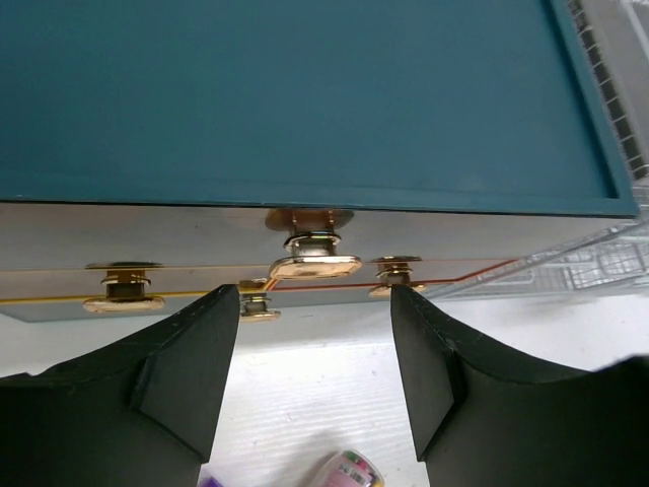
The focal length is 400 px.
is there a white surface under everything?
yes, there is
Distance of the spot at (x=432, y=109) relative to the shiny gold handle near (x=314, y=265)?
8.6 cm
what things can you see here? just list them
drawers, gold knobs, gripper fingers, wire rack, small pink-labelled container
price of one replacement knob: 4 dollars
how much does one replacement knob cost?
one replacement knob costs 4 dollars.
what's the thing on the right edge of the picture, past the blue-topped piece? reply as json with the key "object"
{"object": "wire rack"}
So which is further, the spot at (x=432, y=109) or the spot at (x=506, y=41)?
the spot at (x=506, y=41)
